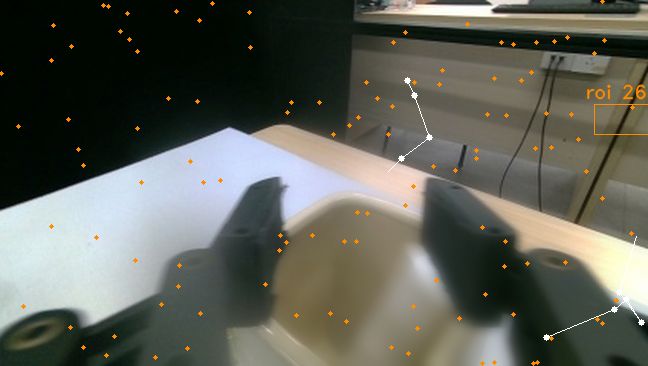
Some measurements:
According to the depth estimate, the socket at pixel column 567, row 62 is 1.049 m from the camera.
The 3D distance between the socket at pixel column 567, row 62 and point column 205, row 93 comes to 1.101 m.
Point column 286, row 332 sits 0.079 m from the camera.
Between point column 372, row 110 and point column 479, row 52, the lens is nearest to point column 479, row 52.
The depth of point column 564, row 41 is 0.756 m.
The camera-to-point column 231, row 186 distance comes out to 0.370 m.
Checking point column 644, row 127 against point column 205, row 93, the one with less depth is point column 205, row 93.
